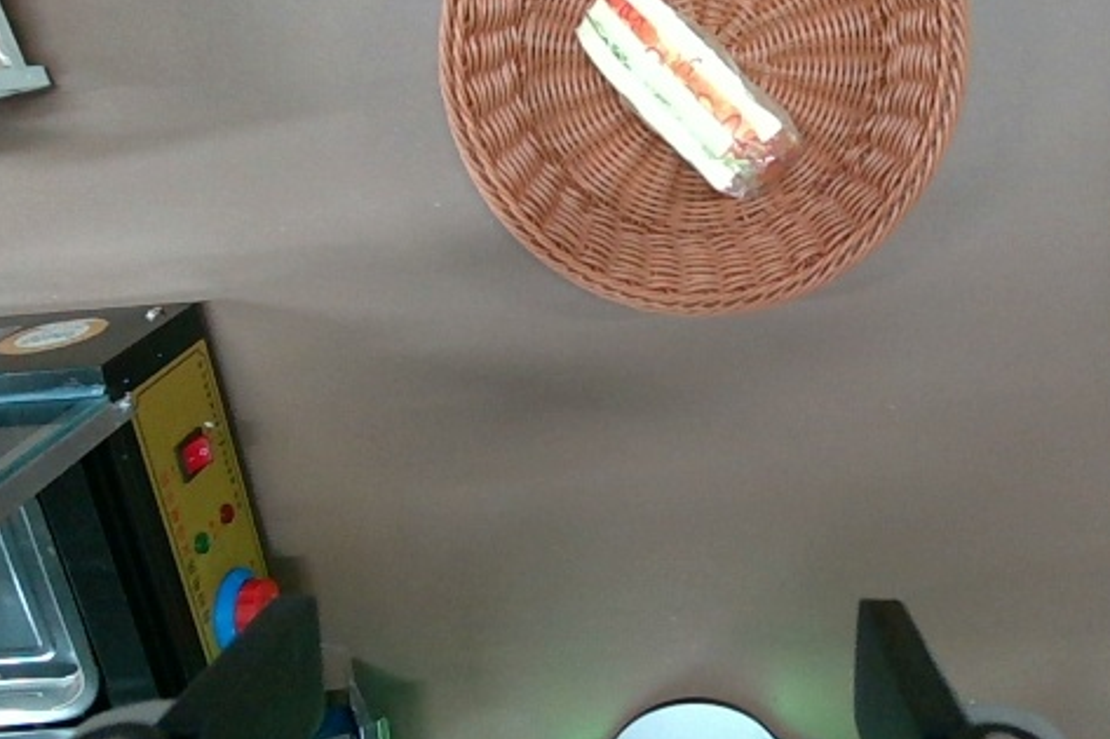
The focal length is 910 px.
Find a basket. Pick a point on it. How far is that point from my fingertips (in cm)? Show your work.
Where the fingertips would meet: at (596, 613), depth: about 16.3 cm
Basket: at (543, 146), depth: about 56.2 cm
Forward = object depth - fingertip depth = 56.2 - 16.3 = 39.9 cm
Right of the fingertips: about -6.2 cm
Down from the fingertips: about -16.1 cm
Distance = sqrt(forward^2 + right^2 + down^2) = sqrt(39.9^2 + (-6.2)^2 + (-16.1)^2) = 43.5 cm
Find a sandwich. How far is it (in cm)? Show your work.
Position in the image: (686, 83)
Edge pixels: (645, 120), (715, 48)
Span in the image = sqrt((715 - 645)^2 + (120 - 48)^2) = 100 px
Actual span: about 5.2 cm
Depth = focal length * actual span / span in the image = 910 * 5.2 / 100 = 47.3 cm
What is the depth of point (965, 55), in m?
0.50
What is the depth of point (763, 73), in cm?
54.5
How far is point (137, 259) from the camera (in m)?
0.60
